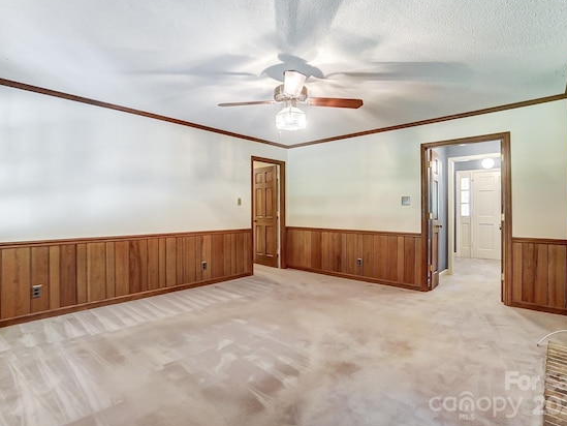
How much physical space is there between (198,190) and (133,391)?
10.2 feet

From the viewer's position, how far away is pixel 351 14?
6.45 feet

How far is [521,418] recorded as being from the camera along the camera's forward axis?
66.8 inches

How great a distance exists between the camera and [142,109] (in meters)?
3.84

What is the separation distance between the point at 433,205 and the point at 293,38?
3466mm

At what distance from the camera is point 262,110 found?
380 cm

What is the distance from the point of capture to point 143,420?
168 cm

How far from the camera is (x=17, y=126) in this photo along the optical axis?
305 cm

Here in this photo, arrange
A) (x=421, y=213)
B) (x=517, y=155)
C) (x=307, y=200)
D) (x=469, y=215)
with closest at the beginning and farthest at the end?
(x=517, y=155)
(x=421, y=213)
(x=307, y=200)
(x=469, y=215)

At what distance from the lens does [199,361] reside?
2.32 m

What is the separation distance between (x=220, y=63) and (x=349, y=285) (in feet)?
11.6

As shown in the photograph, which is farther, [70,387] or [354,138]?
[354,138]

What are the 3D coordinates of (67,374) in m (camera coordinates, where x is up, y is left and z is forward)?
(-1.15, 1.54, 2.13)

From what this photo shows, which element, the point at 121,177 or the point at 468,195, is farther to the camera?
the point at 468,195

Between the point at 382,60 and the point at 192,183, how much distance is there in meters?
3.11

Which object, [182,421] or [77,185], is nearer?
[182,421]

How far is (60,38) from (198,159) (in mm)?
2485

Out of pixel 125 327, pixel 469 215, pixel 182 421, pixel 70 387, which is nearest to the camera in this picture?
pixel 182 421

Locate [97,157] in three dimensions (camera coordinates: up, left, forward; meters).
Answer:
(0.66, 2.23, 3.59)

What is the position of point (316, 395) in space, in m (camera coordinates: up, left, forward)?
(-1.14, -0.21, 1.89)

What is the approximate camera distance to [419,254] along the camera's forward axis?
4.40 m

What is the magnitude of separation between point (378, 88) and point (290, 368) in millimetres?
2790

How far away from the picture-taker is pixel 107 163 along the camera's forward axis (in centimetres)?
368
